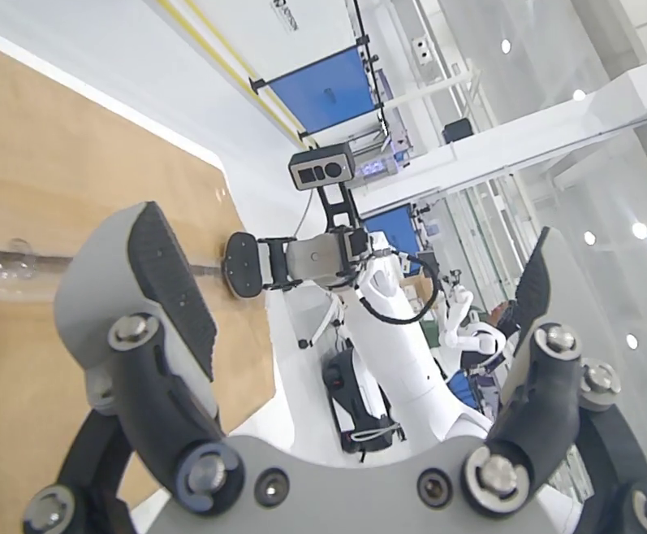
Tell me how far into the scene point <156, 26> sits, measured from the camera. About 2.02 m.
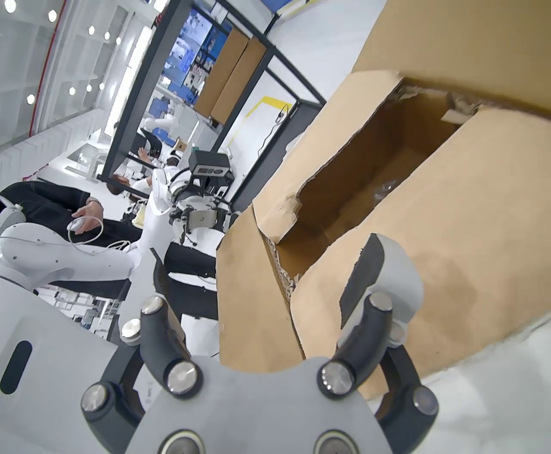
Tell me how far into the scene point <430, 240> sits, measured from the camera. About 0.14 m.
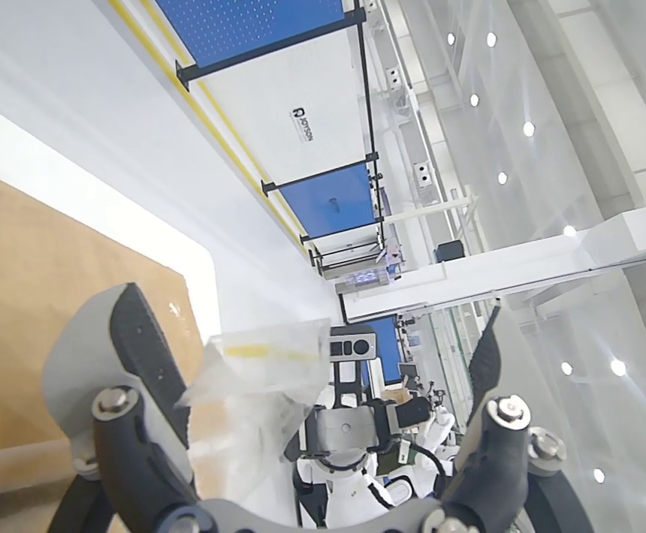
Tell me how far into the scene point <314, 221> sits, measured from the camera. About 4.36 m.
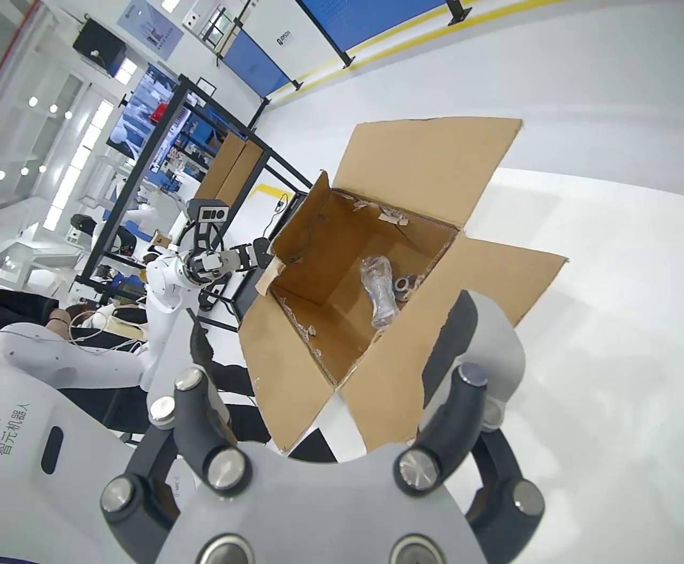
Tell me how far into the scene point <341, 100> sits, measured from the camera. About 2.68 m.
